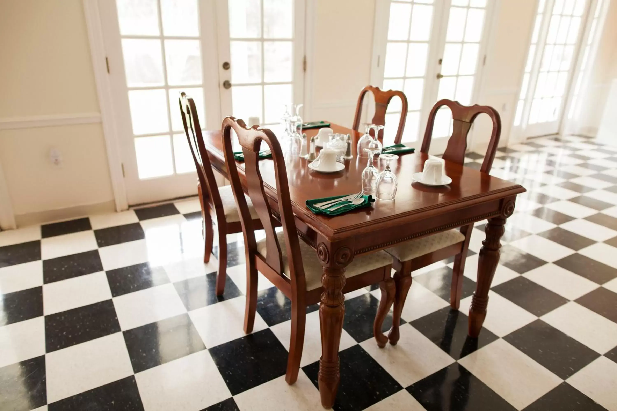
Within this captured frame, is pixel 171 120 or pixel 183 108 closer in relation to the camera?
pixel 183 108

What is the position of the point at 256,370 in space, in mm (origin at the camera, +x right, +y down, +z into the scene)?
(-210, 665, 1699)

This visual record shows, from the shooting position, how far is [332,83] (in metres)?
3.68

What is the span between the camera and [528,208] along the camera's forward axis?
3.35m

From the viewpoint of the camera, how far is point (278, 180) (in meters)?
1.26

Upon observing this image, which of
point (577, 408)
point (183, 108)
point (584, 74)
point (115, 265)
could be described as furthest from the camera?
point (584, 74)

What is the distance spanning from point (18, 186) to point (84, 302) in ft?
3.94

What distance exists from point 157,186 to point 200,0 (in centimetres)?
138

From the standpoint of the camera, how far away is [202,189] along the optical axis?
7.27 ft

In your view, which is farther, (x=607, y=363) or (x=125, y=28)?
(x=125, y=28)

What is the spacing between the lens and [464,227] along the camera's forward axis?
1916 mm

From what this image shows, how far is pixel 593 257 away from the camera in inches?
104

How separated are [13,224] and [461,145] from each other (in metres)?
2.83

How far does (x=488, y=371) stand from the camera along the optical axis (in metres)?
1.72

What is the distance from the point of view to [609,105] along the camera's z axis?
17.3 ft

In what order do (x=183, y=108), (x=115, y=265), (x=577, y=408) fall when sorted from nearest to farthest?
(x=577, y=408) → (x=183, y=108) → (x=115, y=265)

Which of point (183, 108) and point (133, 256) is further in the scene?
point (133, 256)

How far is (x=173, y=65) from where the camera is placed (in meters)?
2.99

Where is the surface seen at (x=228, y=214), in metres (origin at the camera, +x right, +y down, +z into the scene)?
(-0.39, 0.04, 2.03)

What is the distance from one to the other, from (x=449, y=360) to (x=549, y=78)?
16.0 ft

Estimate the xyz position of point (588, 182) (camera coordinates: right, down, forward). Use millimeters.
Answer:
(2634, -219, 3959)

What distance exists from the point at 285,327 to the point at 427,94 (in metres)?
3.25

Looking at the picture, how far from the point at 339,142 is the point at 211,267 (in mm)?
1050
